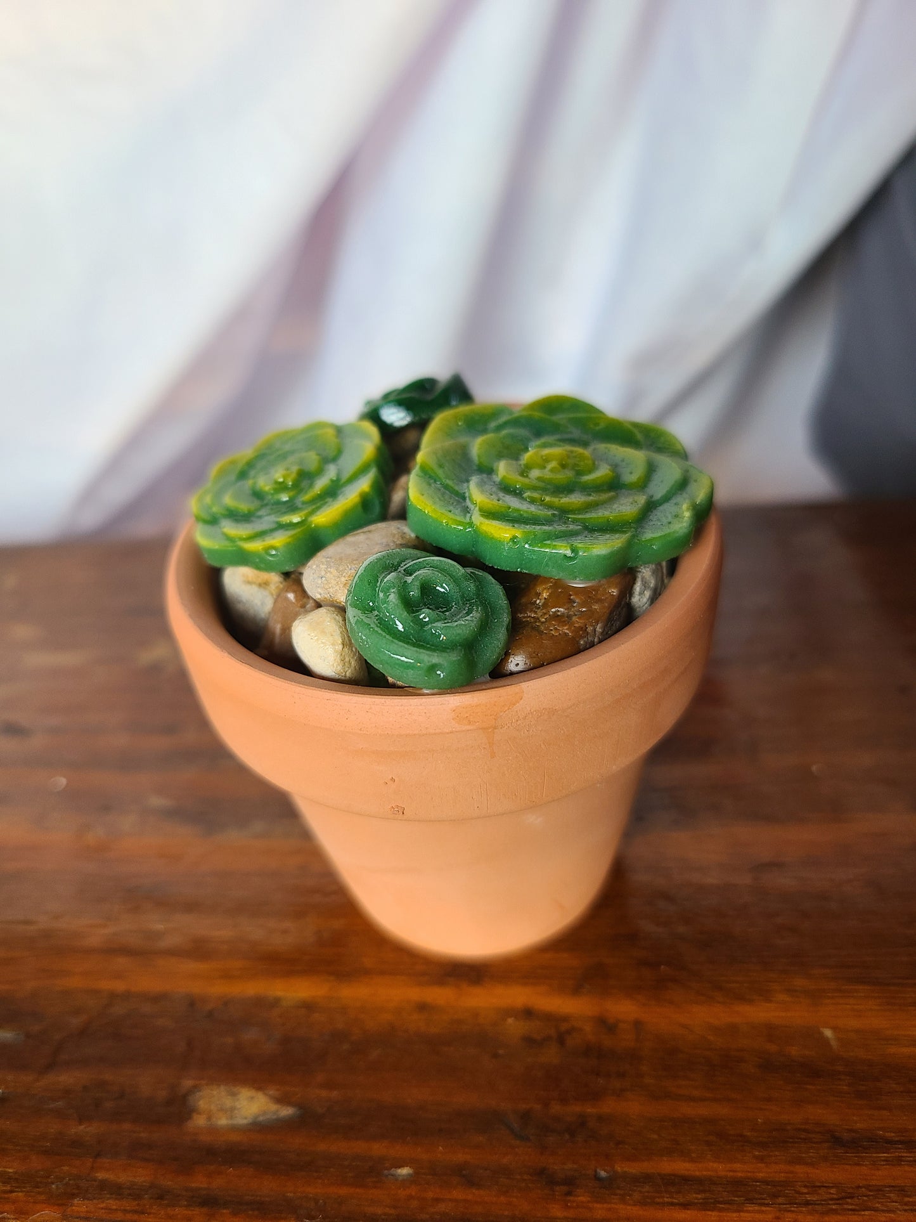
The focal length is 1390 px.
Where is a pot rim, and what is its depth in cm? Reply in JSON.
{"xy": [326, 688], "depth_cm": 26.1}
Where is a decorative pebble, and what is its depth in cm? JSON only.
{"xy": [563, 619], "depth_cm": 26.9}
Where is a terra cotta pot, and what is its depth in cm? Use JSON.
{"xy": [459, 761], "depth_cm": 25.8}
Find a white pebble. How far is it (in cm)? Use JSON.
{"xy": [349, 559], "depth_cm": 27.7}
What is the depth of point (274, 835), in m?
0.36
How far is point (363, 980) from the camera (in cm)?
31.5
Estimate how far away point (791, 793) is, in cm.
34.8
